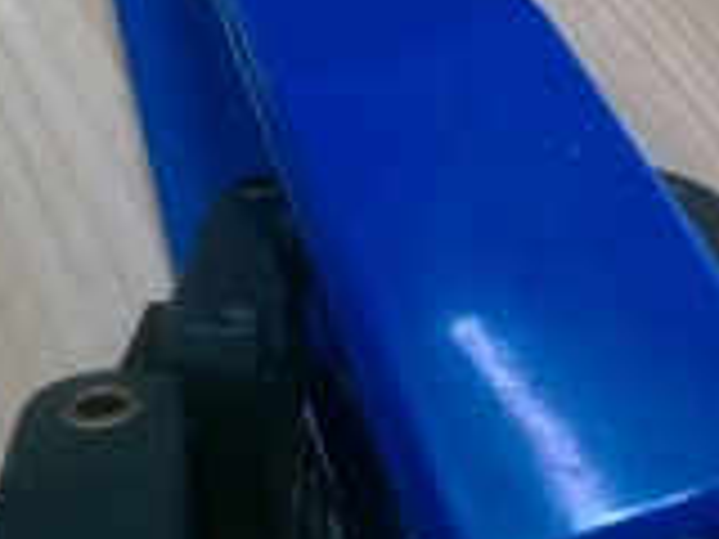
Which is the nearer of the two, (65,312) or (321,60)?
(321,60)

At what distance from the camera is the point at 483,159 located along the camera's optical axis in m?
0.082

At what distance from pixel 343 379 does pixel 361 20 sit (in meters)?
0.036

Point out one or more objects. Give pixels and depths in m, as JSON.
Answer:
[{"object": "blue stapler", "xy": [442, 204], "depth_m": 0.080}]

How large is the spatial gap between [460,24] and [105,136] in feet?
0.239

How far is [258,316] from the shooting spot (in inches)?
3.06

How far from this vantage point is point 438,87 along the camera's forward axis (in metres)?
0.087

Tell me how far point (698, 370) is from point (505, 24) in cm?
3.9

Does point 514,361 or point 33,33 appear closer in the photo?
point 514,361

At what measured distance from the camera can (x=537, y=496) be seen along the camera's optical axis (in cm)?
6.5

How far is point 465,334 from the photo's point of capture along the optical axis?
7.3 centimetres

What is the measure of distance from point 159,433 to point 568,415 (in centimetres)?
2.8

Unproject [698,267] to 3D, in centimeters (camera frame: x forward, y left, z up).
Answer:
(7.4, -2.6, 0.0)

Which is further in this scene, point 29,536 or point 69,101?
point 69,101

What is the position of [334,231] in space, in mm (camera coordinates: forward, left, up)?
(79, 2, 3)

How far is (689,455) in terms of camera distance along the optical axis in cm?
6.6

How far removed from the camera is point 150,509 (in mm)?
62

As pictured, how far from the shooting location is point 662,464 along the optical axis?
0.216 ft
